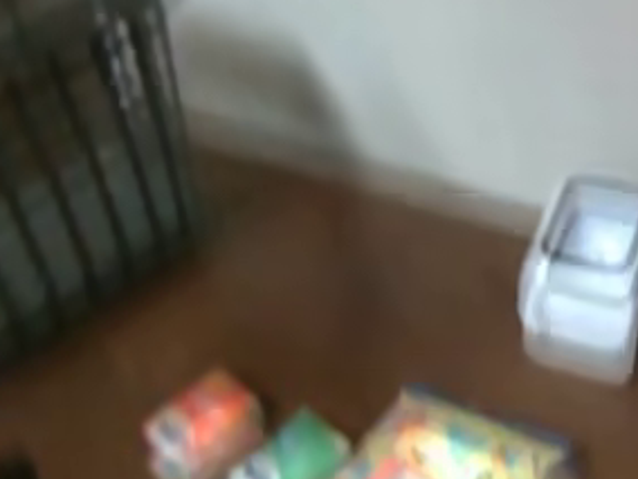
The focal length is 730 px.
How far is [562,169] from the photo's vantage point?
660mm

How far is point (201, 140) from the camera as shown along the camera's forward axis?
1008 millimetres

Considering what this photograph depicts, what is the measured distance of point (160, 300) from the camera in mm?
734

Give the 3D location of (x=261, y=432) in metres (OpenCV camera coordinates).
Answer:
(-0.041, 0.145, 0.555)

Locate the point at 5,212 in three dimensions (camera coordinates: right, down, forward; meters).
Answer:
(-0.239, -0.021, 0.590)

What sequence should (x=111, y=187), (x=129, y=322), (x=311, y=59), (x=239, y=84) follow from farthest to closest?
(x=239, y=84) → (x=311, y=59) → (x=129, y=322) → (x=111, y=187)

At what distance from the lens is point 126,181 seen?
65.9cm

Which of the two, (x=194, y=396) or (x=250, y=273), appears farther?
(x=250, y=273)

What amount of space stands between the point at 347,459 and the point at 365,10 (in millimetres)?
441

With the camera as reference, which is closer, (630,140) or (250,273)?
(630,140)

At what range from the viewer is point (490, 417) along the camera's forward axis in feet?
1.755

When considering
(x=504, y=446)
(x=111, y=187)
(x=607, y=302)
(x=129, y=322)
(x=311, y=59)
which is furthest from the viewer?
(x=311, y=59)

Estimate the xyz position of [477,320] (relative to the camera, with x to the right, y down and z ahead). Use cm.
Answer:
(13.8, 7.0, 62.1)

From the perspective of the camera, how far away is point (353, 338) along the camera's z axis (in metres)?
0.634

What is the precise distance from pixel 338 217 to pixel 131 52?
0.926ft

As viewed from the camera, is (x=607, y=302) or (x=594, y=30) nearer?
(x=607, y=302)

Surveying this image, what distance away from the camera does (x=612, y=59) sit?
568 mm

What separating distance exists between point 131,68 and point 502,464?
16.66 inches

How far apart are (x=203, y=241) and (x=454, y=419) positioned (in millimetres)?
350

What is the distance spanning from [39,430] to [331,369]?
0.242m

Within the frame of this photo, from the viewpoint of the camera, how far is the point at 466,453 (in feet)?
1.534

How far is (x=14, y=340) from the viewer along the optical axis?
0.646m

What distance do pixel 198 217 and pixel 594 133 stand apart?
382 mm
